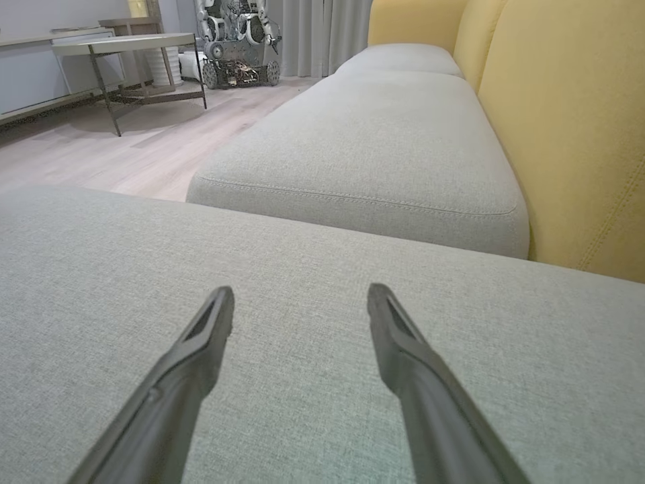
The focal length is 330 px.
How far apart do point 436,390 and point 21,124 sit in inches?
121.48

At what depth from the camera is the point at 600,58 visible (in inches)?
17.35

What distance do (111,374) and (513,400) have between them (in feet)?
0.757

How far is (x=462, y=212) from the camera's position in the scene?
0.480m

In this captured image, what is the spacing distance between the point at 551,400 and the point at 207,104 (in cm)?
275.9

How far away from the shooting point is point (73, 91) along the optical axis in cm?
212.2

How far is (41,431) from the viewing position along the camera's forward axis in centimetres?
15.2

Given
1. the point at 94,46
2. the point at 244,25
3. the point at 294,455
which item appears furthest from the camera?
the point at 244,25

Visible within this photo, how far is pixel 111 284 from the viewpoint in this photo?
0.250 m

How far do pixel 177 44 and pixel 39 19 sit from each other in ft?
3.761

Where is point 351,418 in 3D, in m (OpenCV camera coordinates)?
(0.015, 0.092, 0.166)

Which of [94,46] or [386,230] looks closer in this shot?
[386,230]

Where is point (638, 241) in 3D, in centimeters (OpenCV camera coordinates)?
(35.0, 0.0, 38.2)

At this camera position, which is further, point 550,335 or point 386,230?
point 386,230

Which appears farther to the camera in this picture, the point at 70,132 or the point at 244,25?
the point at 244,25

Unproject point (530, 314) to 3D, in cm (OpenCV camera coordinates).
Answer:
(14.7, 5.2, 24.1)

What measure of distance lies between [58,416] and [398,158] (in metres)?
0.530

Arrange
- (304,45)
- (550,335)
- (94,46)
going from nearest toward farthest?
(550,335) < (94,46) < (304,45)

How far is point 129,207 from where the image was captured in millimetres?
391

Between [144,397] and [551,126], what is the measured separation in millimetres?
650

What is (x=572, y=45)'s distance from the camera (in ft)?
1.749

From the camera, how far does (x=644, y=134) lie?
352 mm

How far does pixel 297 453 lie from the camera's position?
0.493ft
